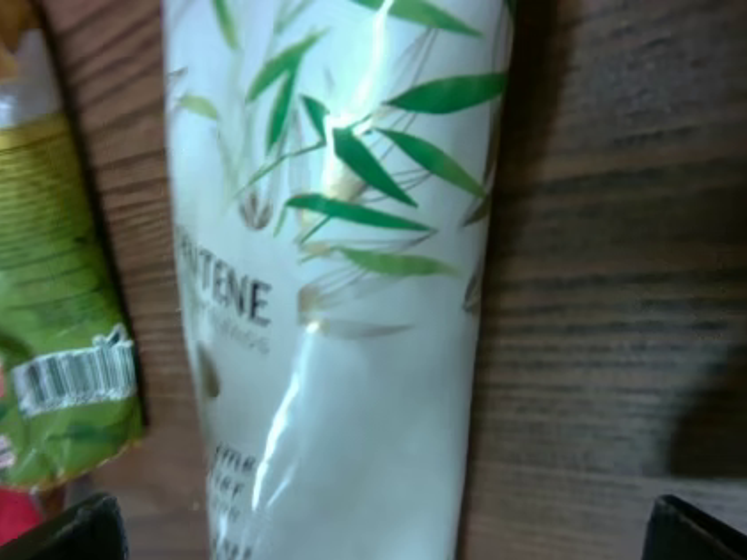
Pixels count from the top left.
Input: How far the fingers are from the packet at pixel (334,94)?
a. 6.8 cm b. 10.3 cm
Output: a.
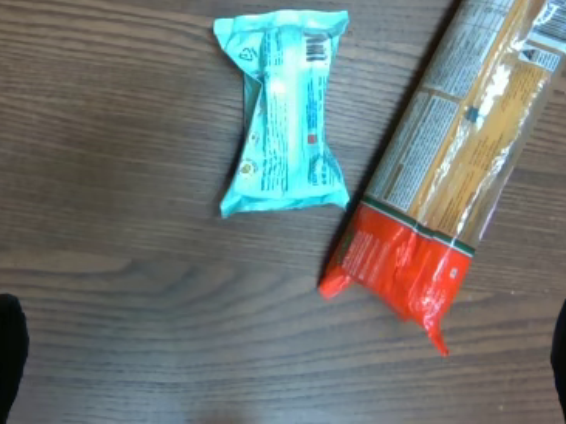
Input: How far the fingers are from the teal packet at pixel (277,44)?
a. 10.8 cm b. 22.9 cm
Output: b.
